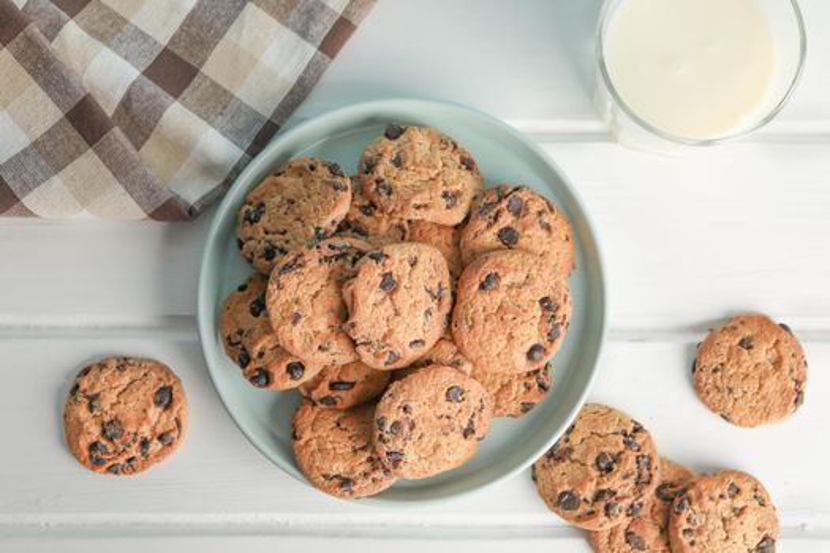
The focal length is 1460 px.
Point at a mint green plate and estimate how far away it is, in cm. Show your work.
Position in the image: (494, 166)
Endpoints: (228, 195), (592, 378)
Apparent span = sqrt((592 - 228)^2 + (378 - 195)^2) = 407 px
Actual span ≈ 20.3 cm
Distance from the camera = focal length * actual span / apparent span = 1460 * 20.3 / 407 = 72.8 cm
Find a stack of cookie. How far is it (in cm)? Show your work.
Position in the image: (399, 305)
Endpoints: (307, 476), (475, 160)
Apparent span = sqrt((475 - 307)^2 + (476 - 160)^2) = 358 px
Actual span ≈ 17.2 cm
Distance from the camera = focal length * actual span / apparent span = 1460 * 17.2 / 358 = 70.1 cm
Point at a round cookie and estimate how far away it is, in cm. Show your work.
Position in the image: (599, 470)
Endpoints: (557, 514), (641, 425)
Apparent span = sqrt((641 - 557)^2 + (514 - 425)^2) = 122 px
Actual span ≈ 6.2 cm
Distance from the camera = focal length * actual span / apparent span = 1460 * 6.2 / 122 = 74.2 cm
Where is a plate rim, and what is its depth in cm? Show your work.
Position in the image: (411, 112)
Endpoints: (215, 214), (604, 353)
Apparent span = sqrt((604 - 215)^2 + (353 - 214)^2) = 413 px
Actual span ≈ 20.3 cm
Distance from the camera = focal length * actual span / apparent span = 1460 * 20.3 / 413 = 71.8 cm
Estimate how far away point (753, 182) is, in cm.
76.3
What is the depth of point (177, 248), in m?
0.761
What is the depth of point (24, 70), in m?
0.740
